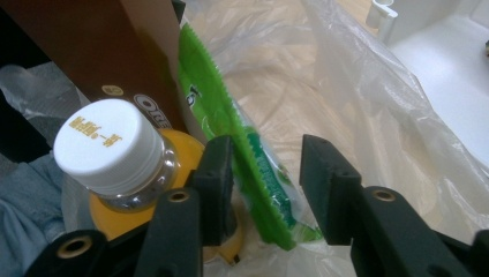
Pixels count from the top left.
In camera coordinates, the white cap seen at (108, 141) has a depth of 3 inches.
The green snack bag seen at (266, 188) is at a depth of 5 inches.
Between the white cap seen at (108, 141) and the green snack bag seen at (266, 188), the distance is 3 inches.
